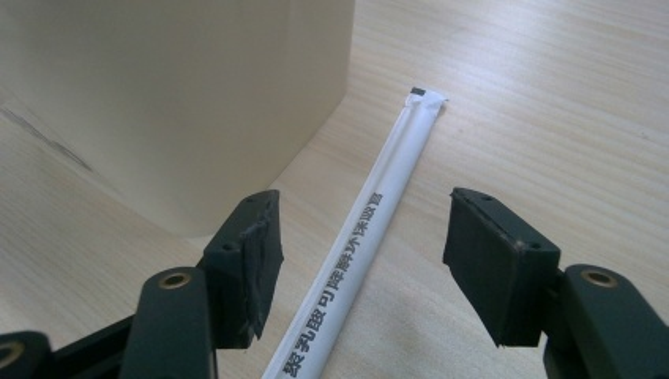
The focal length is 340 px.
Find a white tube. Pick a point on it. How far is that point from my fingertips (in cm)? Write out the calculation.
Where the fingertips would meet: at (361, 209), depth ≈ 11.2 cm
White tube: at (298, 360), depth ≈ 11.7 cm
Ahead = object depth - fingertip depth = 11.7 - 11.2 = 0.5 cm
Right of the fingertips ≈ -2.1 cm
Down from the fingertips ≈ 5.2 cm
Total distance = sqrt(ahead^2 + right^2 + down^2) = sqrt(0.5^2 + (-2.1)^2 + 5.2^2) = 5.6 cm
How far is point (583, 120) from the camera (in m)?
0.196
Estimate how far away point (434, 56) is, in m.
0.228
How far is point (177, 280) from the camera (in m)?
0.065
